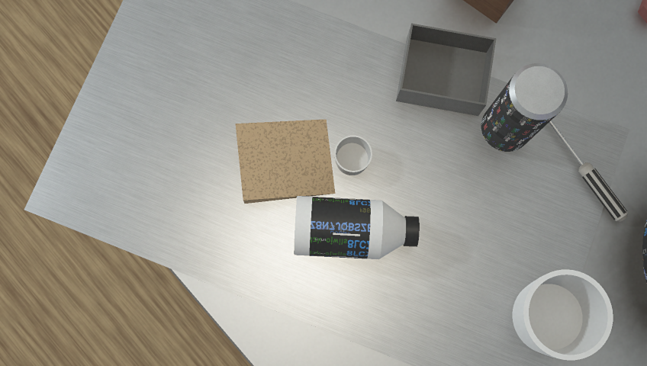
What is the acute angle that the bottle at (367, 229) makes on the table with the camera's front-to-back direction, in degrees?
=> 88 degrees
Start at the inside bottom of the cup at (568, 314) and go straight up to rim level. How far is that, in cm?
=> 6.0 cm
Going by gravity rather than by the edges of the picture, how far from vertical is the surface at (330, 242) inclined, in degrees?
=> 51 degrees
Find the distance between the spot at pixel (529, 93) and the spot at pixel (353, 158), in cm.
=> 20.0 cm
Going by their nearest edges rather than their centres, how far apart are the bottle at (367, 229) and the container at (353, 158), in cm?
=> 2.8 cm
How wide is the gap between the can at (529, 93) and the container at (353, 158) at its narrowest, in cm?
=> 12.0 cm
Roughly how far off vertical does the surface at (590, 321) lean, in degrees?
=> 5 degrees
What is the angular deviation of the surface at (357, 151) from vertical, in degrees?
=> 90 degrees
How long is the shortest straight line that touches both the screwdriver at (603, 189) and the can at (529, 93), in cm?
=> 1.2 cm
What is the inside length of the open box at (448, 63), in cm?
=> 8.4 cm
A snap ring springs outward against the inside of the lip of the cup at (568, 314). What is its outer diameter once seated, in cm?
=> 7.4 cm
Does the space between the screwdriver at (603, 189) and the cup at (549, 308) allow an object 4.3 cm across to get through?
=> yes
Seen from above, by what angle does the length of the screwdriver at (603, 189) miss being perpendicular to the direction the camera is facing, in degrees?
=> 56 degrees
